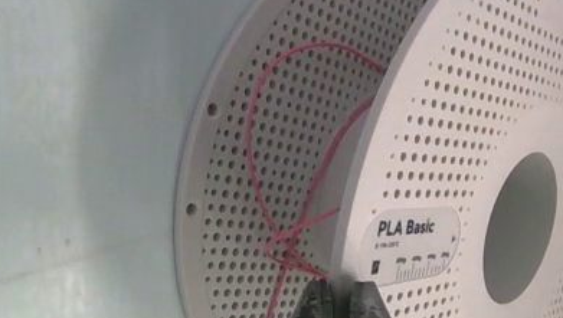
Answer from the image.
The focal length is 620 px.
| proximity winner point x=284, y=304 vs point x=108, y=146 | Point x=108, y=146 |
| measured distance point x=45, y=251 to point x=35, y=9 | 6 cm |
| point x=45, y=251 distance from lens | 16 cm |
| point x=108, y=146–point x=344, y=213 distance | 7 cm |
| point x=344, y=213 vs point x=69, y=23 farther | Point x=69, y=23 |
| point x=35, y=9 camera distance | 15 cm |
